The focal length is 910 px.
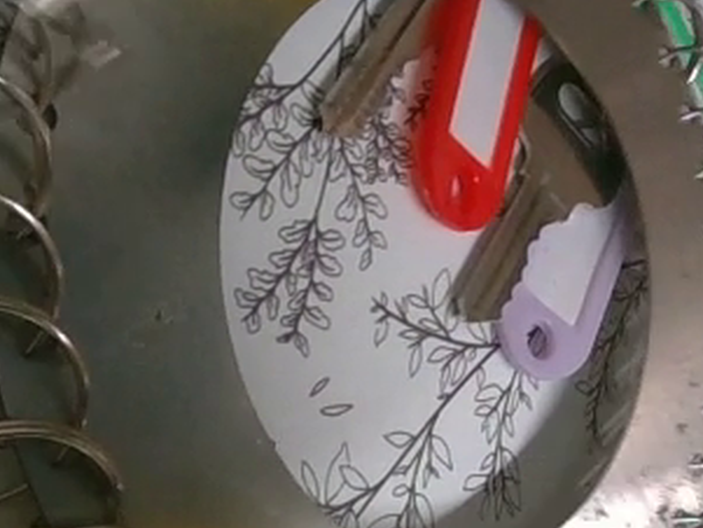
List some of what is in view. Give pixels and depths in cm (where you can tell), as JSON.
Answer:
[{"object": "keyring", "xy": [157, 253]}, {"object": "lilac key", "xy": [559, 300], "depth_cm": 15.9}, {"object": "red key", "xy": [470, 87], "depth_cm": 13.9}, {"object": "green key", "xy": [676, 29], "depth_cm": 17.9}]

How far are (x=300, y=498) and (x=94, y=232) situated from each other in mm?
44

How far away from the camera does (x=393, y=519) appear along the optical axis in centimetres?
13.1

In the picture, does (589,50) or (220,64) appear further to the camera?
(589,50)

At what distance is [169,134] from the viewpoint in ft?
0.358

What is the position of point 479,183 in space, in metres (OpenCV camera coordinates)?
(0.020, -0.012, 0.140)

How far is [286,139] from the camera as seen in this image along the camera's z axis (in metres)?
0.121

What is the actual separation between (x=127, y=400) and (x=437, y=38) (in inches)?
2.88

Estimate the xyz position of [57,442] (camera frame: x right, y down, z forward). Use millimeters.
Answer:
(-30, 19, 94)

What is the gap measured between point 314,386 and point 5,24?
57mm

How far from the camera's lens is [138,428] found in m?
0.103

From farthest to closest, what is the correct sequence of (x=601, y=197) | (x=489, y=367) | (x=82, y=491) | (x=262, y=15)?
(x=601, y=197) → (x=489, y=367) → (x=262, y=15) → (x=82, y=491)

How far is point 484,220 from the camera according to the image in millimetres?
143

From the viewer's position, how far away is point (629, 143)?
166mm

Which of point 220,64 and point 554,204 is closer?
point 220,64

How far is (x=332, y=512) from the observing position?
124 millimetres

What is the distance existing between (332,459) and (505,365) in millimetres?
40

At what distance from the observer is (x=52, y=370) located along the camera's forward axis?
0.096 meters
